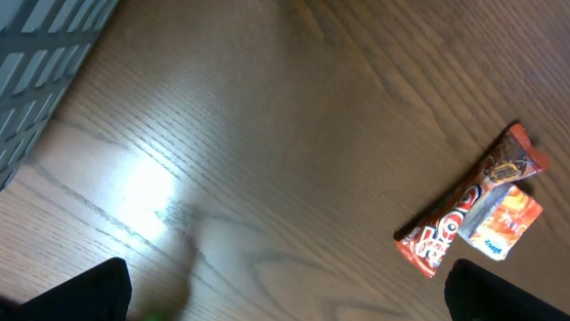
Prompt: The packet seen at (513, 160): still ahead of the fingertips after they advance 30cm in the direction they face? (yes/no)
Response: no

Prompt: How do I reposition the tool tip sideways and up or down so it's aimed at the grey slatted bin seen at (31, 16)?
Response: left by 11.5cm, then up by 6.5cm

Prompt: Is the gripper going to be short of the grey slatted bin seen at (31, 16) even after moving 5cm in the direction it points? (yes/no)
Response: yes

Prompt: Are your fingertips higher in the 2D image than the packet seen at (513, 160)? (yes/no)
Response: no

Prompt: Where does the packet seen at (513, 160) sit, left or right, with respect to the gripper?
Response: right

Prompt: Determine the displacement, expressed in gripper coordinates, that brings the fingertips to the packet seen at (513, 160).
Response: right by 22.2cm, then down by 7.0cm, then forward by 22.0cm

